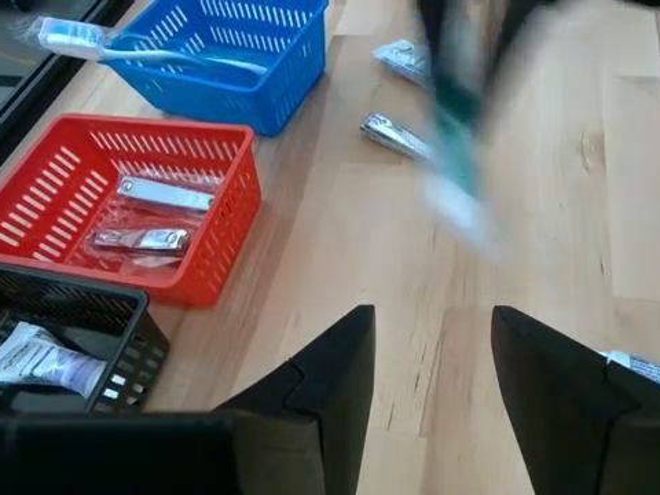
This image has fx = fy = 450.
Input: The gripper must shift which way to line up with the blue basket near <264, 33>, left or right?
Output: The blue basket near <264, 33>? left.
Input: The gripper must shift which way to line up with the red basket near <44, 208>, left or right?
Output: The red basket near <44, 208>? left.
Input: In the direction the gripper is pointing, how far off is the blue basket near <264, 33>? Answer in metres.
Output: 0.329 m ahead.
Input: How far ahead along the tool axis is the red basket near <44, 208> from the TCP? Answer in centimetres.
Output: 18.9 cm from the fingertips.
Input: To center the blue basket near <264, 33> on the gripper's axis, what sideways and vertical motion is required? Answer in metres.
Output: It's 0.125 m left and 0.102 m up.
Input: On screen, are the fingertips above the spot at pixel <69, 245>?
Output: No.
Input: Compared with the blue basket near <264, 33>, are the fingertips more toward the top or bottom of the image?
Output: The fingertips are nearer the bottom of the image than the blue basket near <264, 33>.
